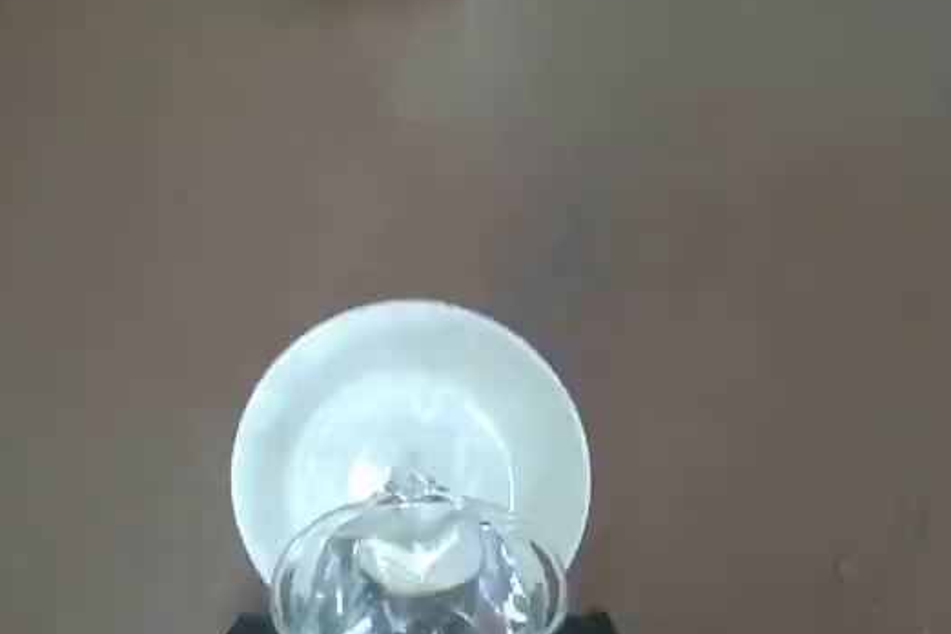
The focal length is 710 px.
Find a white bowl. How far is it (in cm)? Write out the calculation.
Position in the image: (425, 388)
Edge pixels: (234, 447), (581, 426)
Span in pixels = sqrt((581 - 234)^2 + (447 - 426)^2) = 348 px
Real span: about 11.7 cm
Depth = focal length * real span / span in pixels = 710 * 11.7 / 348 = 23.9 cm
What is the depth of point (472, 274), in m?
0.305
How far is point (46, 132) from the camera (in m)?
0.294
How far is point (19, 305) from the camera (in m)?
0.273
